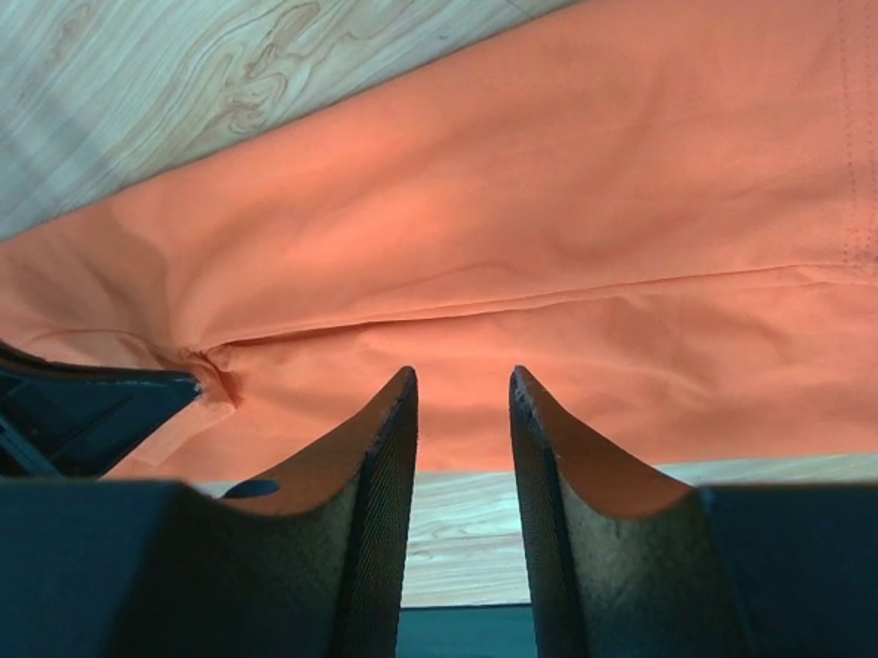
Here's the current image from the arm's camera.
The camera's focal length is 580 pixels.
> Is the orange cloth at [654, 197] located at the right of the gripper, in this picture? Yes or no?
Yes
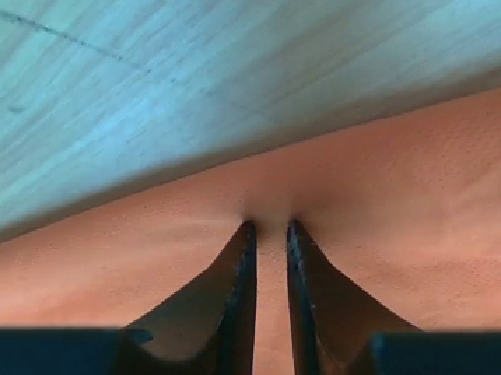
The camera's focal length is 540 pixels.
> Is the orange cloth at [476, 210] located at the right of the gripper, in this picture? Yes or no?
Yes
